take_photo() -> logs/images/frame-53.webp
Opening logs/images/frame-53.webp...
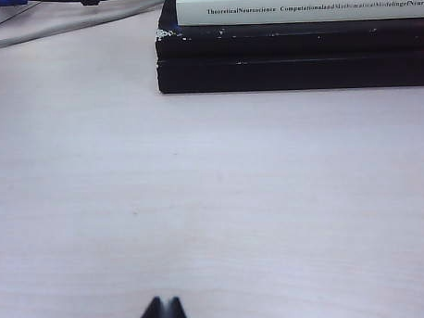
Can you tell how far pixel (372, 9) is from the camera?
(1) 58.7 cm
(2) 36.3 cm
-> (2) 36.3 cm
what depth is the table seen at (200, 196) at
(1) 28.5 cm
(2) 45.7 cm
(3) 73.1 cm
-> (1) 28.5 cm
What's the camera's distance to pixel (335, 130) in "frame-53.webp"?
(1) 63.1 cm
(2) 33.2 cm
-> (2) 33.2 cm
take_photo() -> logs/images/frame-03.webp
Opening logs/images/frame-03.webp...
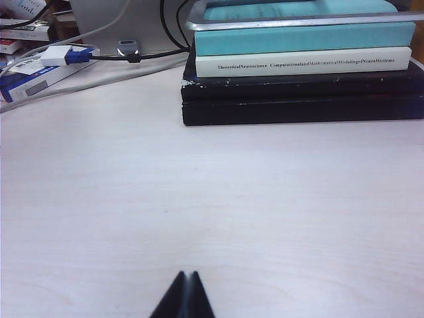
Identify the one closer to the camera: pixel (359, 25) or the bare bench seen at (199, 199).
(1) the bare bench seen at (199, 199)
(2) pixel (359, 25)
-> (1) the bare bench seen at (199, 199)
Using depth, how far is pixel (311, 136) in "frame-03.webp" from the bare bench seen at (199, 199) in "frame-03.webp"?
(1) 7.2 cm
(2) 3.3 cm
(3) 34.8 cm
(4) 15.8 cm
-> (4) 15.8 cm
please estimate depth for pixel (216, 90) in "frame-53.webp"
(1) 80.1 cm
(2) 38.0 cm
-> (2) 38.0 cm
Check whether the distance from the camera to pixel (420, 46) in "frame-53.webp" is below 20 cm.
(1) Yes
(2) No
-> (2) No
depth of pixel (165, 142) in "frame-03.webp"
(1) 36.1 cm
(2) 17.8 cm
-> (1) 36.1 cm
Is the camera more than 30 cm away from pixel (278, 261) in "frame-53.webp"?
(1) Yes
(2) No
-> (2) No
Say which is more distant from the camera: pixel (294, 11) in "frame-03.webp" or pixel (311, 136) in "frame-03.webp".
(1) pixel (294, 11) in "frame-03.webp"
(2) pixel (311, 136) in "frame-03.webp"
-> (1) pixel (294, 11) in "frame-03.webp"
